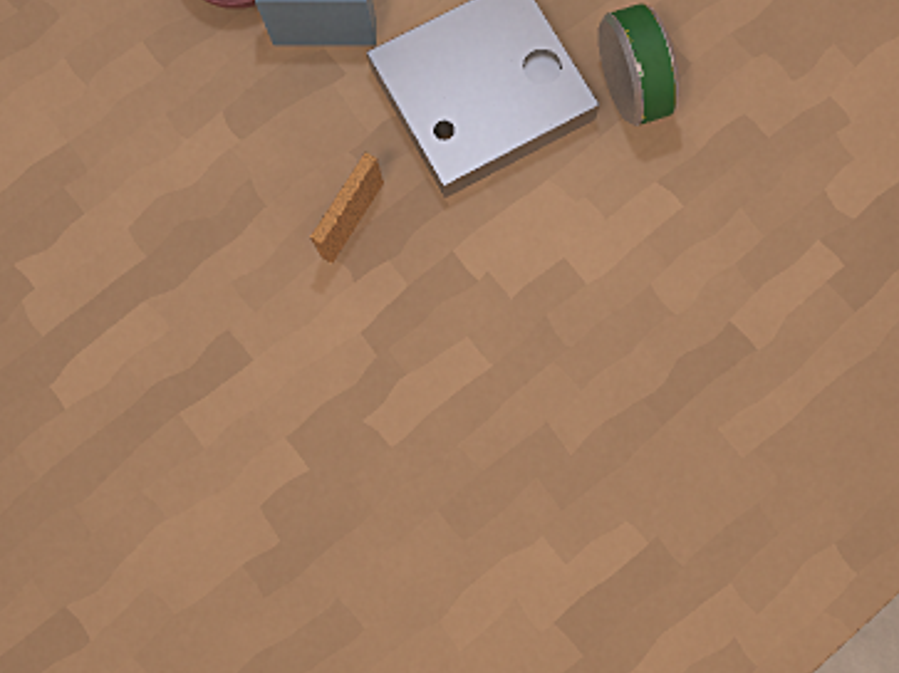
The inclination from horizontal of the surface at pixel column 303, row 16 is 90°.
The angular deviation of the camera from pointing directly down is 11°.
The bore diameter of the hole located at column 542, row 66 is 2.9 cm.
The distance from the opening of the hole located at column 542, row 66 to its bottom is 0.9 cm.
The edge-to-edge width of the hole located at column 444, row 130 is 1.6 cm.
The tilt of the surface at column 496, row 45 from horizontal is 0°.
